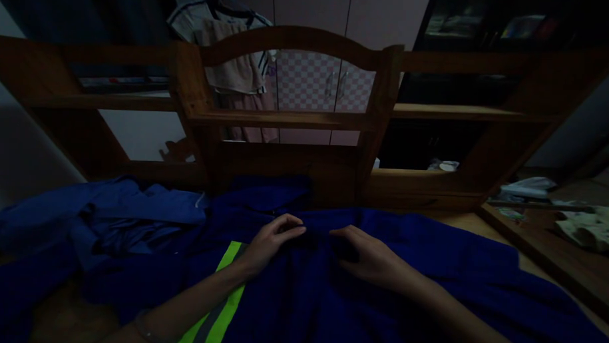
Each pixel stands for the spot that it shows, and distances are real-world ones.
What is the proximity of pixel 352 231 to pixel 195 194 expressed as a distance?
0.337 m

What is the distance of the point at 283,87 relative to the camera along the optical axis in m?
1.496

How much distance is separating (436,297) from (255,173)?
1.607 ft

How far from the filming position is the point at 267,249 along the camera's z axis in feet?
0.900

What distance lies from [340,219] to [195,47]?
1.669 ft

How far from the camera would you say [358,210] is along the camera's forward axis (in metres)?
0.415

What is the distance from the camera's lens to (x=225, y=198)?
16.48 inches

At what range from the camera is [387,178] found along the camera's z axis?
0.491 m

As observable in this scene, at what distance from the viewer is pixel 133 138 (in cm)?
99.7

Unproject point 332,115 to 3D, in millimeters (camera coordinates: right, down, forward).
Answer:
(56, -148, 437)

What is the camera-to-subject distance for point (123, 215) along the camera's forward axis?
34.7 centimetres

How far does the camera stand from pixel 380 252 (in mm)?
264

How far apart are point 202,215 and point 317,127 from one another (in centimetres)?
32.2

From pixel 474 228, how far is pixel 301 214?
38.2cm

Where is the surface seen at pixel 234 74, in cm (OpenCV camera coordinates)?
(-36.4, -66.0, 114.1)

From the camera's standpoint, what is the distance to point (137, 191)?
0.388 meters

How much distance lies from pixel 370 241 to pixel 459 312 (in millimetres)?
136

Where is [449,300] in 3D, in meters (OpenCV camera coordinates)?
(0.176, 0.206, 0.231)
